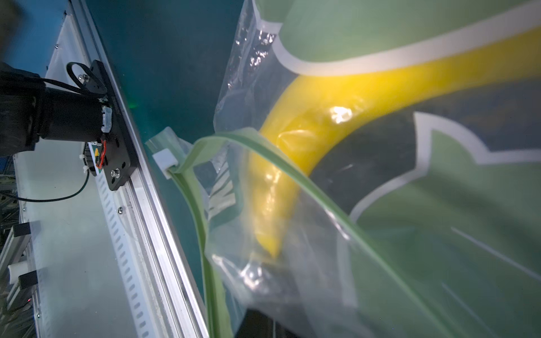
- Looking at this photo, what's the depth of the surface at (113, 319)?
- 28.2 centimetres
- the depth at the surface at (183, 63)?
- 22.2 centimetres
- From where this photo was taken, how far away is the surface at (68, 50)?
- 38.4 centimetres
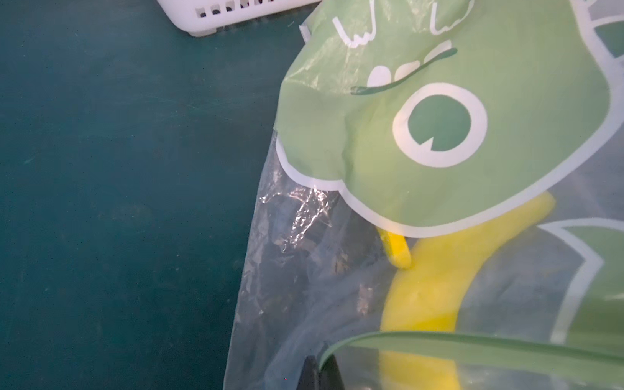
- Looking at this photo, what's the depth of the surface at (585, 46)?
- 11.8 centimetres
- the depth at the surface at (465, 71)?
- 14.4 centimetres
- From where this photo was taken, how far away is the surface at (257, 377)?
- 12.4 centimetres
